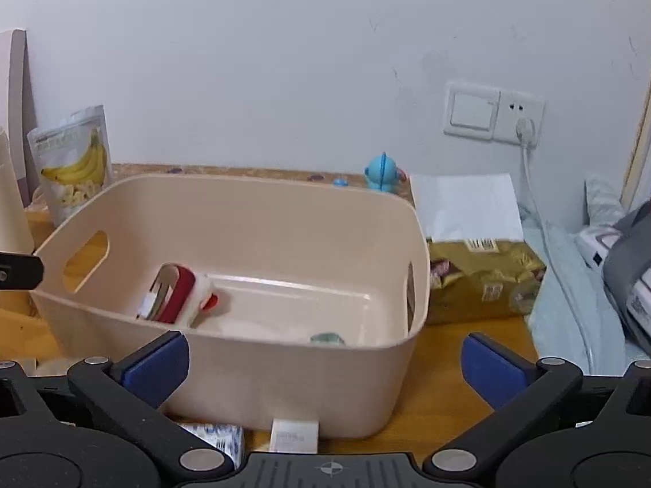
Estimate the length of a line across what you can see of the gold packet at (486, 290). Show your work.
True span: about 7.7 cm
Edges: (486, 243), (486, 319)
Apparent span = 319 - 243 = 76 px
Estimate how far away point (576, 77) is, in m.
0.60
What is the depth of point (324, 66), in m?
0.64
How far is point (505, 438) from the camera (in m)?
0.06
